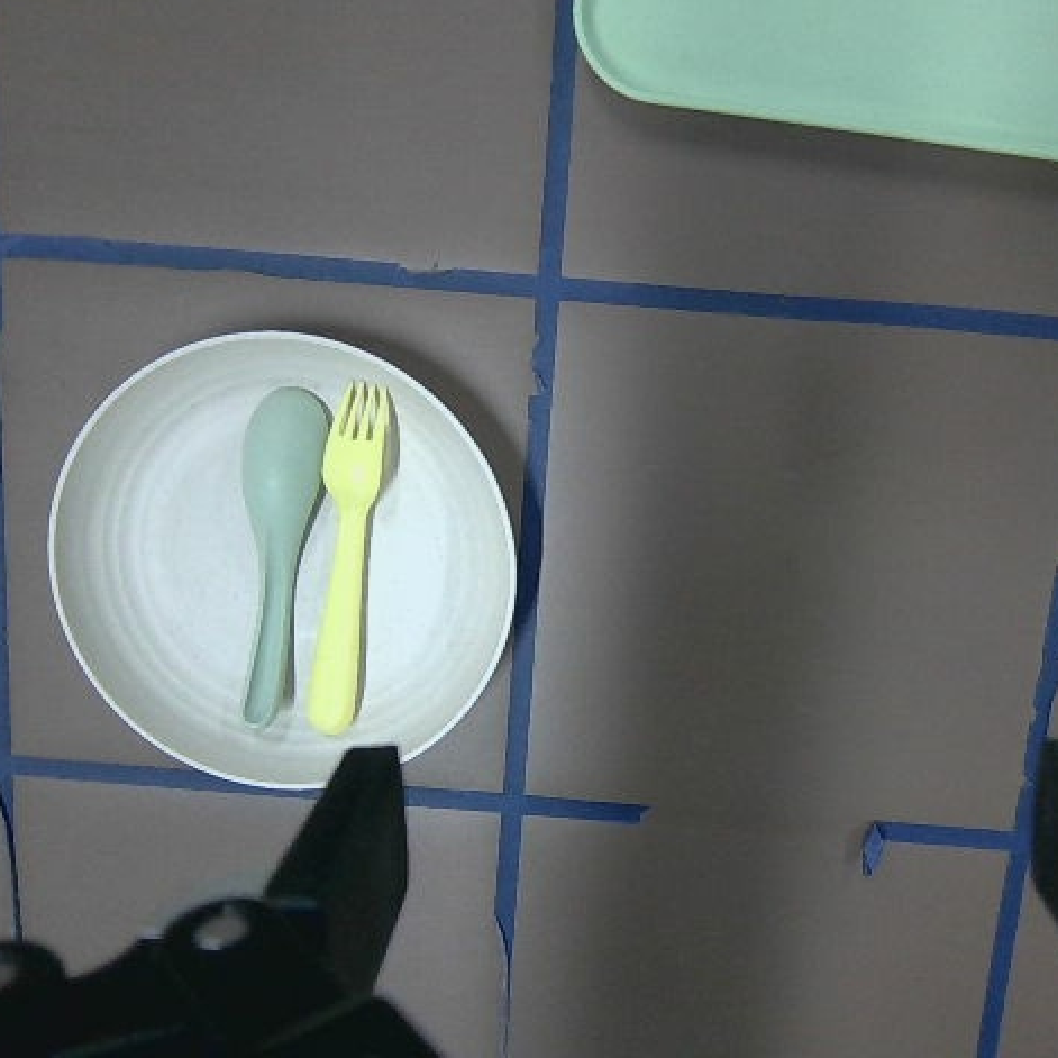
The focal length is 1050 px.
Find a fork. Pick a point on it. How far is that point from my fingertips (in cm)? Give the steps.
Where the fingertips would meet: pixel (716, 769), depth: about 15.9 cm
Fork: pixel (356, 450), depth: about 44.3 cm
Ahead = object depth - fingertip depth = 44.3 - 15.9 = 28.4 cm
Right of the fingertips: about -13.1 cm
Down from the fingertips: about -6.6 cm
Total distance = sqrt(ahead^2 + right^2 + down^2) = sqrt(28.4^2 + (-13.1)^2 + (-6.6)^2) = 32.0 cm
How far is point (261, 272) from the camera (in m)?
0.448
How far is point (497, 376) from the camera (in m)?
0.456
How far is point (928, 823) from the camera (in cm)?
49.4
